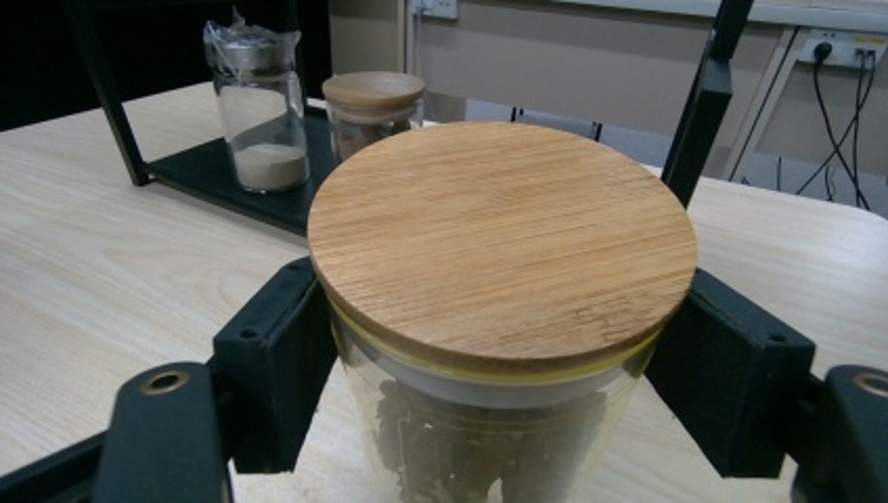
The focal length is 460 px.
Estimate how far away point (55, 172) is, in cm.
38.5
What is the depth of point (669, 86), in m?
1.431
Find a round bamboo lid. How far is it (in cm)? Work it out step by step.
Pixel: (503, 244)
Endpoints: (311, 247), (694, 247)
Size in the image = 694 - 311 = 383 px
Physical size ≈ 5.4 cm
Distance = focal length × physical size / size in the image = 460 × 5.4 / 383 = 6.5 cm
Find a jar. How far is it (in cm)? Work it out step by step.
Pixel: (371, 99)
Endpoints: (329, 119), (418, 105)
Size in the image = √((418 - 329)² + (119 - 105)²) = 90 px
Physical size ≈ 5.8 cm
Distance = focal length × physical size / size in the image = 460 × 5.8 / 90 = 29.6 cm
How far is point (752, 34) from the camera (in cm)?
127.6
